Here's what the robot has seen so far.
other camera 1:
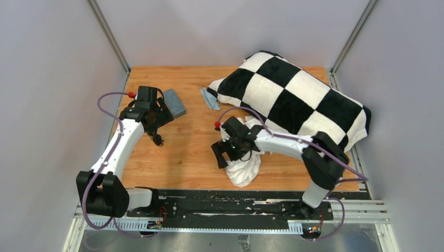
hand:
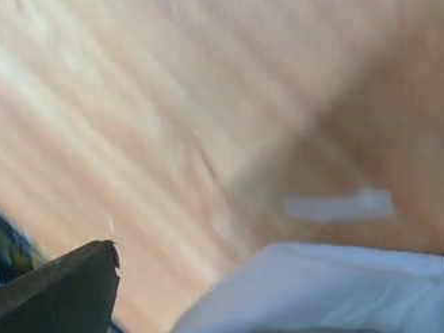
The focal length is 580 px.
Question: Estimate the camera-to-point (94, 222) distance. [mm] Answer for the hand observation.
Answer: 219

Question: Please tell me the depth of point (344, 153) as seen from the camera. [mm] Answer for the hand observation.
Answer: 162

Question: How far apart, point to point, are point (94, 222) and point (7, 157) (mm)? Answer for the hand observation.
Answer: 40

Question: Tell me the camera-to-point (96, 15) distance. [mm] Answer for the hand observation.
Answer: 181

